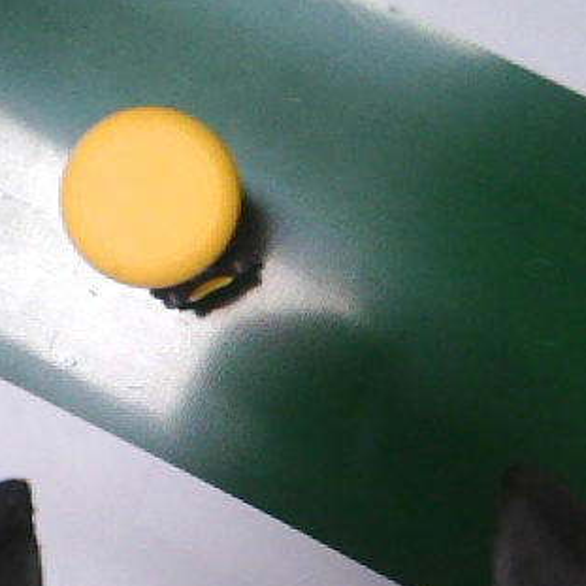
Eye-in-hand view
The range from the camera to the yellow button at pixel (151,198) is 7.3 inches.
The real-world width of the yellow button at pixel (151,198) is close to 1.4 inches.
